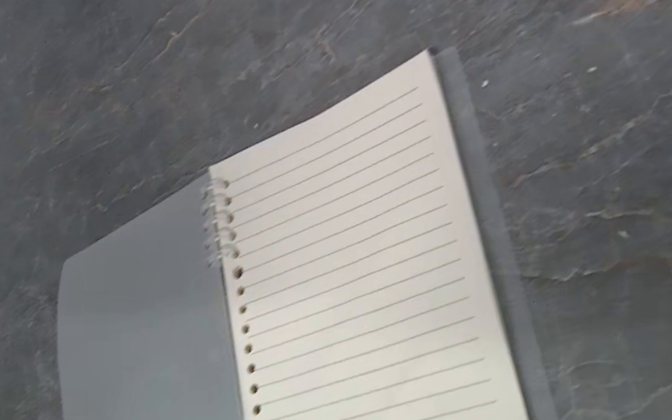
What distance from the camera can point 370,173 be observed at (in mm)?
260

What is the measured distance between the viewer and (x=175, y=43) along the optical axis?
371 millimetres

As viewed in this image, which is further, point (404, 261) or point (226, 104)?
point (226, 104)

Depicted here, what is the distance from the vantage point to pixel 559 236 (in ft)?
0.66

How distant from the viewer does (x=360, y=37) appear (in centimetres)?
28.1

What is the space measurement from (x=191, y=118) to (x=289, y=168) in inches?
3.50

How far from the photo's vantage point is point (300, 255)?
27.4 cm

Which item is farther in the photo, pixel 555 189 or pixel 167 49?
pixel 167 49

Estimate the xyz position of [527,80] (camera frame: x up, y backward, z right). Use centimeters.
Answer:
(5.3, -22.2, 8.5)

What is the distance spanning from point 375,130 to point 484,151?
0.194ft

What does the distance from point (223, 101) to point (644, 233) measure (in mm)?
245

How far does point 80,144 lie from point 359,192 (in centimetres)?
24.3

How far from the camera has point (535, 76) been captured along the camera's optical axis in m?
0.22

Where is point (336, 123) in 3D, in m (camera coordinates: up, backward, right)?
(0.042, -0.279, 0.002)

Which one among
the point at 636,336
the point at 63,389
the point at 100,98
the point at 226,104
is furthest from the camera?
the point at 100,98

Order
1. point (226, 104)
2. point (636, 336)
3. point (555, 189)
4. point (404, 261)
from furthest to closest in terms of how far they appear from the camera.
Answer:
point (226, 104)
point (404, 261)
point (555, 189)
point (636, 336)

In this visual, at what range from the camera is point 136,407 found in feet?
1.06

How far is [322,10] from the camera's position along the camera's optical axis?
11.84 inches

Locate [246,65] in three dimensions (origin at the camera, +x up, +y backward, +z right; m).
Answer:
(0.079, -0.327, -0.050)

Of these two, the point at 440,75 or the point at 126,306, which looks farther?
the point at 126,306

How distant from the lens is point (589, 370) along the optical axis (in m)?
0.18

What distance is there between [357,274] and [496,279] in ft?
0.23

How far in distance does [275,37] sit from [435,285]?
172 mm
